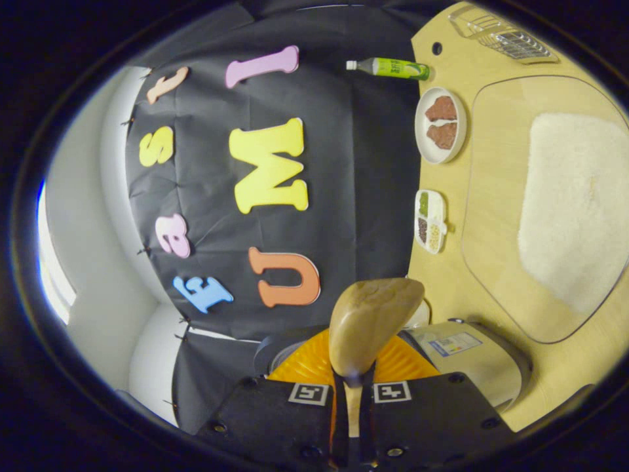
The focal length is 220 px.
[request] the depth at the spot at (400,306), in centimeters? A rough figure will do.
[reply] 7 cm
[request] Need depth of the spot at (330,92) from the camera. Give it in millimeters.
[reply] 524 mm
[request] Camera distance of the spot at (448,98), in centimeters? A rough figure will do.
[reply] 29 cm
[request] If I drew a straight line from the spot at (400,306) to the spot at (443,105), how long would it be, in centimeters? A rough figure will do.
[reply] 52 cm
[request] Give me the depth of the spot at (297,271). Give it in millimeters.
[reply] 804 mm
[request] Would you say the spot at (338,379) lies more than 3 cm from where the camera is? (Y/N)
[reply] Y
